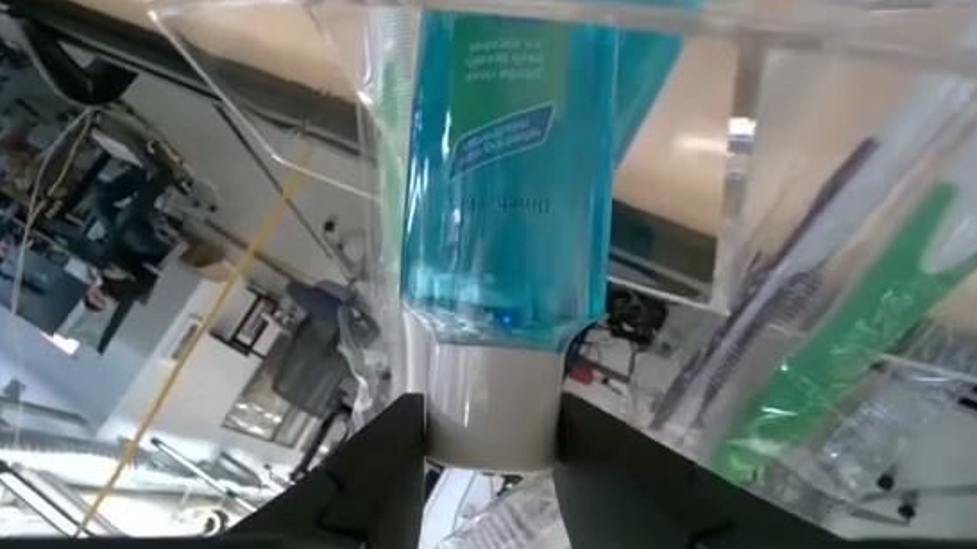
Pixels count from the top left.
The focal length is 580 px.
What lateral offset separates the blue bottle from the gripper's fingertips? 6 mm to the right
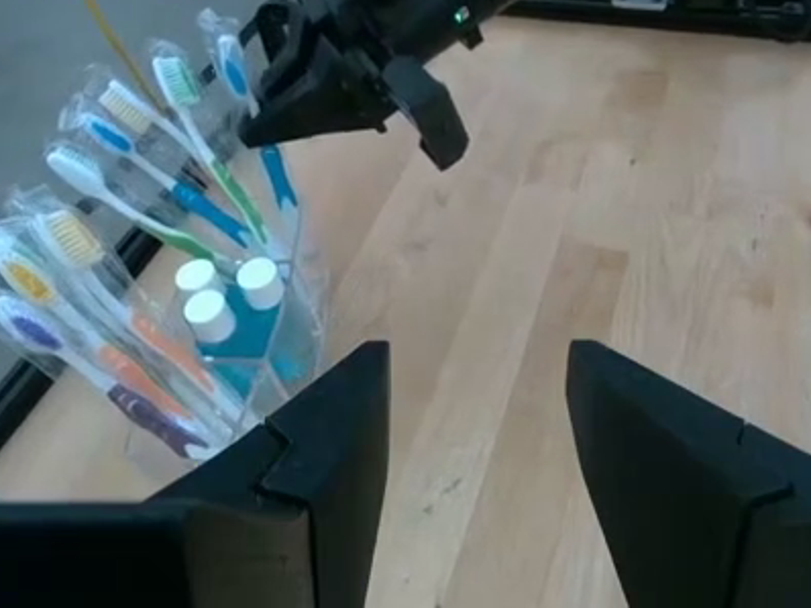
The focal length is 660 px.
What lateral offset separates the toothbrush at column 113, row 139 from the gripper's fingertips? 177 mm to the left
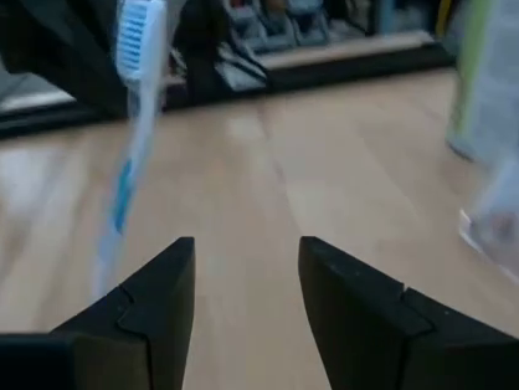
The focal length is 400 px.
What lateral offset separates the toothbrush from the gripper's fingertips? 37 mm to the left
